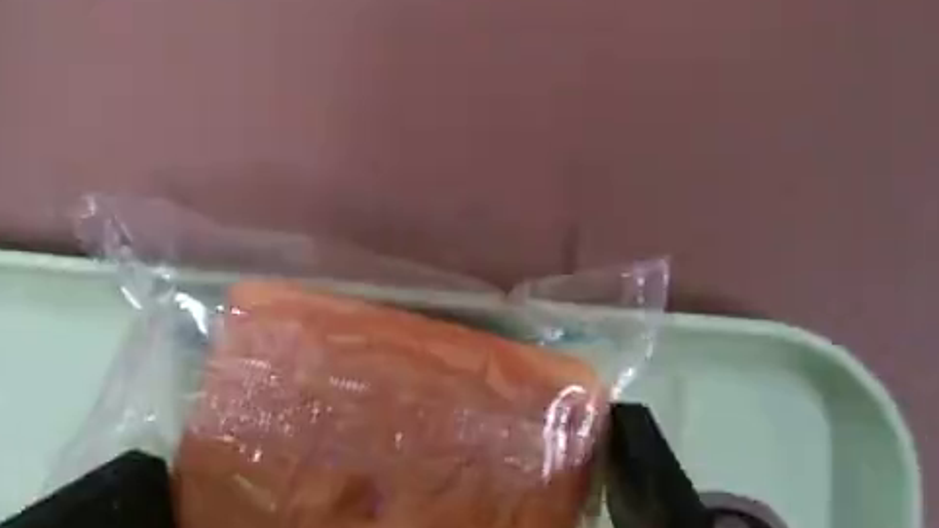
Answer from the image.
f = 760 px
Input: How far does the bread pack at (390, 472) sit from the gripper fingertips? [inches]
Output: 1.2 inches
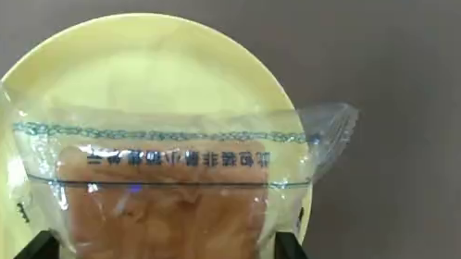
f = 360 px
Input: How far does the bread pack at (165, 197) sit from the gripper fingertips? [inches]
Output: 1.2 inches
